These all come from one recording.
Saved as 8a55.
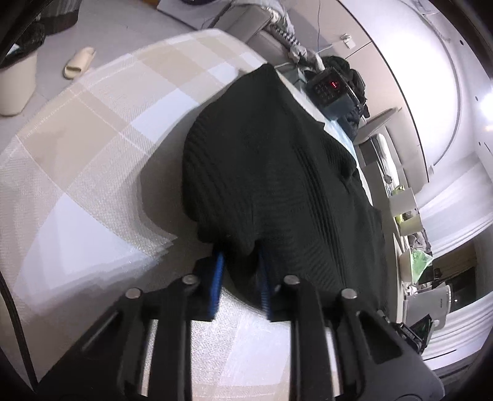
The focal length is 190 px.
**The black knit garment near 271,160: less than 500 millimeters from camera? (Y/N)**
Y

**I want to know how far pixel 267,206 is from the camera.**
173 millimeters

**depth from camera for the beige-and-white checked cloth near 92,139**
108 millimeters

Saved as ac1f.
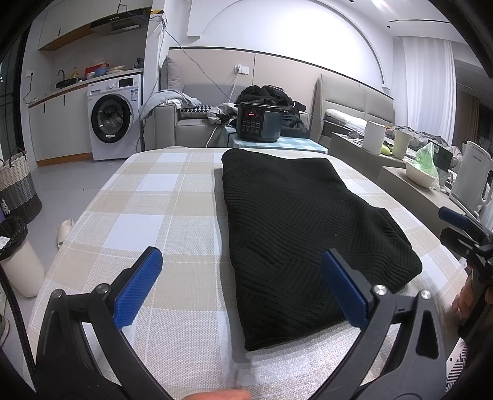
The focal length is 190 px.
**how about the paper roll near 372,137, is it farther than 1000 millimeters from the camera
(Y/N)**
N

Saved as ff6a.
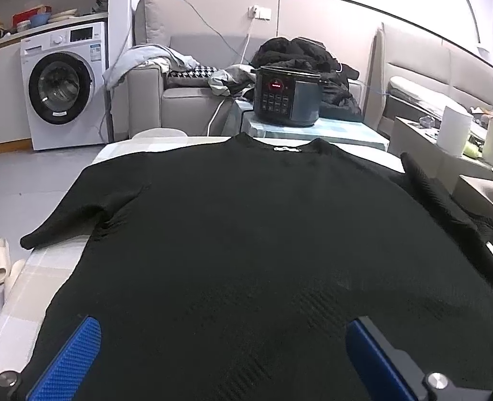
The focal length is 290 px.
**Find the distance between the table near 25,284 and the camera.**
288 millimeters

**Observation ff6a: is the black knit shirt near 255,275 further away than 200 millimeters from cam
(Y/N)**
Y

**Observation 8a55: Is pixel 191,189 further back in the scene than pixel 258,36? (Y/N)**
N

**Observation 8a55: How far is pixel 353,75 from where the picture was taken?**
1582 millimeters

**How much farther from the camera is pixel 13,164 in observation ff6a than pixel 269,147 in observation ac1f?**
777 millimeters

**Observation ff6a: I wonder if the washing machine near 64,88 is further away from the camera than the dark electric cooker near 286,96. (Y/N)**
Y

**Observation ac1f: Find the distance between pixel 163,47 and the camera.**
1825 millimeters

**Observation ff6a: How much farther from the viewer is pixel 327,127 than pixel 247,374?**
1180 millimeters

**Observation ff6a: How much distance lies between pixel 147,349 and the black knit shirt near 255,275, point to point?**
152 millimeters

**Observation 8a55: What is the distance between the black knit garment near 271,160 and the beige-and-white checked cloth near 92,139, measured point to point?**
179 millimeters

